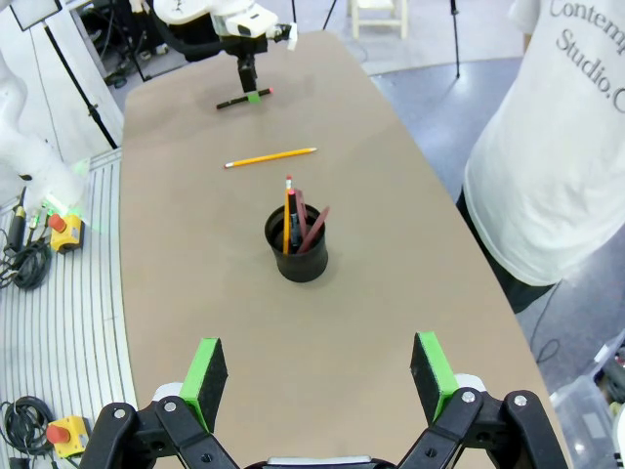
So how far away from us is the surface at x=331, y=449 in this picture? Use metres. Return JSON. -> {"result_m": 0.426}
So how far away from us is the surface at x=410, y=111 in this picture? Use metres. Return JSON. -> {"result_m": 2.023}
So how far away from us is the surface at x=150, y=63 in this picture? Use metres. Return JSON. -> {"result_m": 2.597}
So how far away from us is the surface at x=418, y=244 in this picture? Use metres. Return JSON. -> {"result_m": 0.561}
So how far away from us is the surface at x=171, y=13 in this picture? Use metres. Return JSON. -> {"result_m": 0.525}
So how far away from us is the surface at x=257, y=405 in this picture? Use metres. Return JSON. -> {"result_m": 0.463}
